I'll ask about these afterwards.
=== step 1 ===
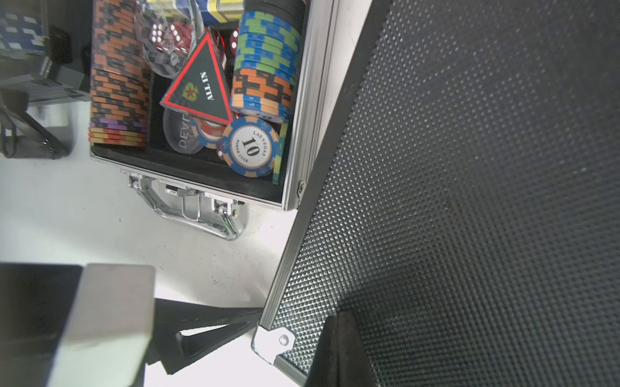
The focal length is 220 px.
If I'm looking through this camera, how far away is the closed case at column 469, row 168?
Around 0.086 meters
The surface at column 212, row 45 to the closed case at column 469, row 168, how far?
Around 0.182 meters
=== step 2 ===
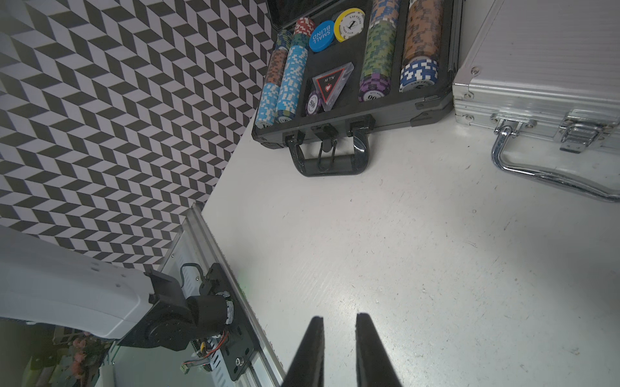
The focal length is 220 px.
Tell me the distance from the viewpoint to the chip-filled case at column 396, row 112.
Around 0.261 meters
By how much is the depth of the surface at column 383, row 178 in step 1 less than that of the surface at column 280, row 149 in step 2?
0.319 meters
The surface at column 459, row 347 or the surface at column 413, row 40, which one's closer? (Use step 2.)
The surface at column 459, row 347
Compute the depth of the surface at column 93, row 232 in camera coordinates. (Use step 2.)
Around 0.457 meters
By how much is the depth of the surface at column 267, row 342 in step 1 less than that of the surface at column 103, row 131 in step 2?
0.275 meters
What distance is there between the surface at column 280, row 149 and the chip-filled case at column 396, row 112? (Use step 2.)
Around 0.227 meters
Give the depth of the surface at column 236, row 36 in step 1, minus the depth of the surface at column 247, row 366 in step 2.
-0.162 meters
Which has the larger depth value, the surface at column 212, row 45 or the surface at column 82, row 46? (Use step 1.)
The surface at column 82, row 46
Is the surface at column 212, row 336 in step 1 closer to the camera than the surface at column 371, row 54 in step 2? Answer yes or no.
Yes
